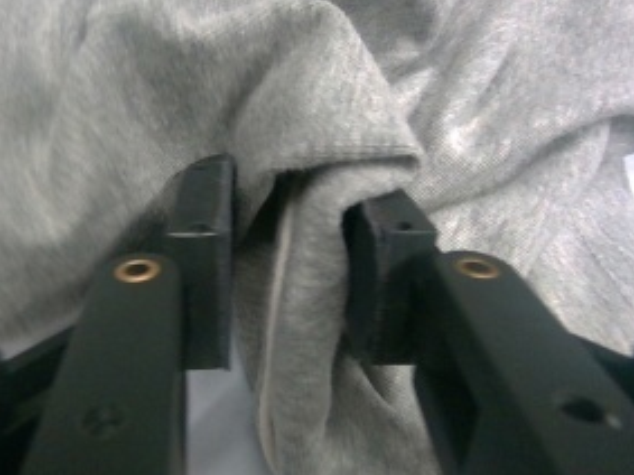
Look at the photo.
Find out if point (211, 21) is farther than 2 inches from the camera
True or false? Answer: true
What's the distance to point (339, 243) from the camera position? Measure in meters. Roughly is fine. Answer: 0.09 meters
